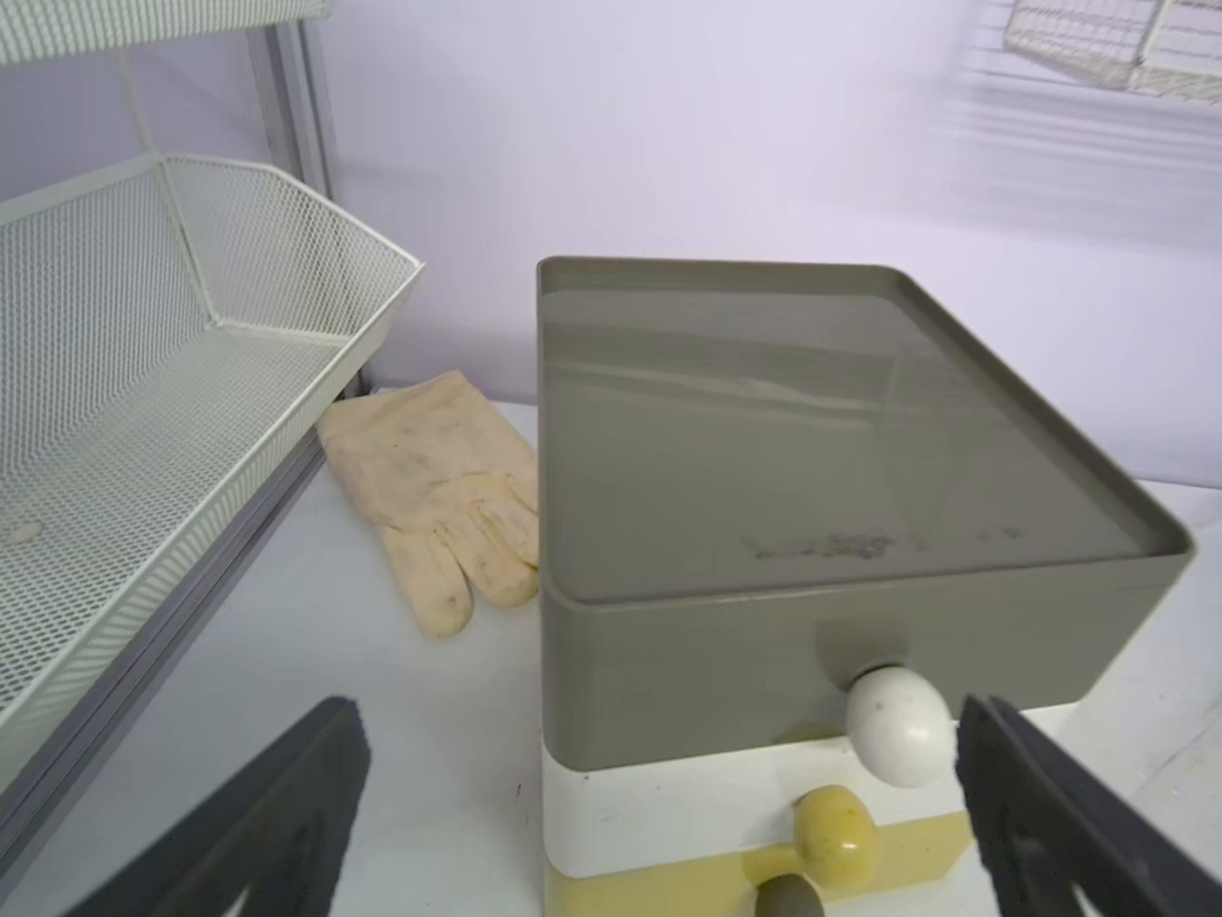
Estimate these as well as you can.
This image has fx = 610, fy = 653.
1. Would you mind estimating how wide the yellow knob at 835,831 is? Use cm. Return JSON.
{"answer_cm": 2.8}
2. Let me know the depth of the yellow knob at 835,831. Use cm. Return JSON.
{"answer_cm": 20.5}
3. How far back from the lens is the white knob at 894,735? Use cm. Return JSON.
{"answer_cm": 16.6}
